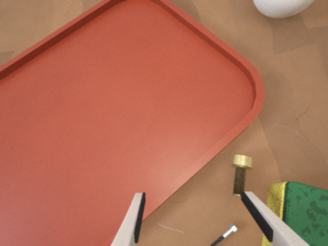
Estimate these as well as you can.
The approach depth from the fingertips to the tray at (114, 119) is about five centimetres.
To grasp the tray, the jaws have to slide left.
